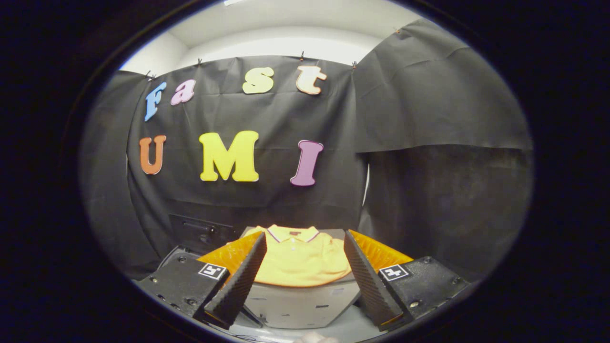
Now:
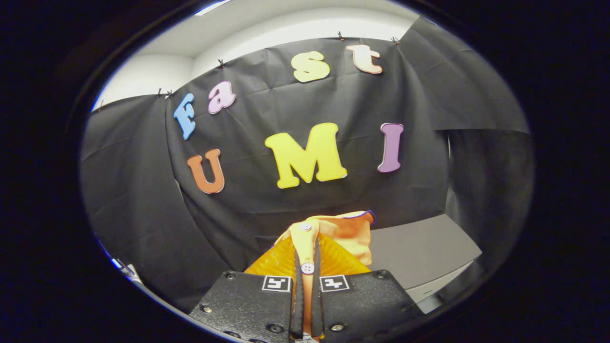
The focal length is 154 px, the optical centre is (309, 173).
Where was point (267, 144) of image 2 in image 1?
[200, 139]
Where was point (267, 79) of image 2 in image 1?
[222, 86]
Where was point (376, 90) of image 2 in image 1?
[306, 109]
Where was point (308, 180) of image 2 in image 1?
[225, 177]
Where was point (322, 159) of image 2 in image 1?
[239, 161]
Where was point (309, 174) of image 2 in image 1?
[226, 172]
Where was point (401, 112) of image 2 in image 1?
[326, 132]
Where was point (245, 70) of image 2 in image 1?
[211, 73]
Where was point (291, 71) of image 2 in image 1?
[242, 82]
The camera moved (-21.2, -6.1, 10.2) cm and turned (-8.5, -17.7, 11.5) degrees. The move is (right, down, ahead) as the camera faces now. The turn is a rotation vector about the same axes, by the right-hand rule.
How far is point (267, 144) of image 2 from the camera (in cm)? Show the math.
Match in image 1: (200, 139)
Lens distortion: too large to triangulate
Estimated depth: about 72.2 cm
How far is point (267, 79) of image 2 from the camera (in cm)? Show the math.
Match in image 1: (222, 86)
Lens distortion: too large to triangulate
Estimated depth: about 62.5 cm
